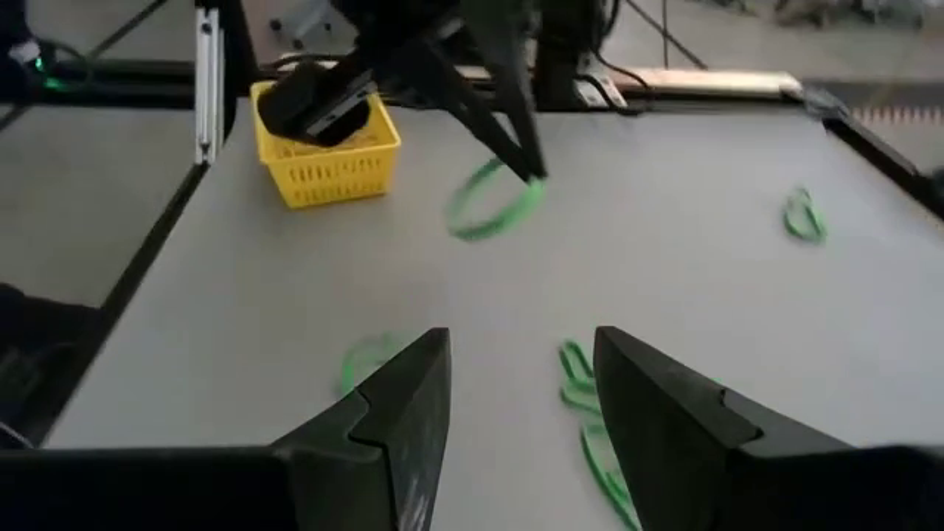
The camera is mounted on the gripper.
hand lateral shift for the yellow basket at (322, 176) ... 0.142 m left
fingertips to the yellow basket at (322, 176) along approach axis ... 0.308 m
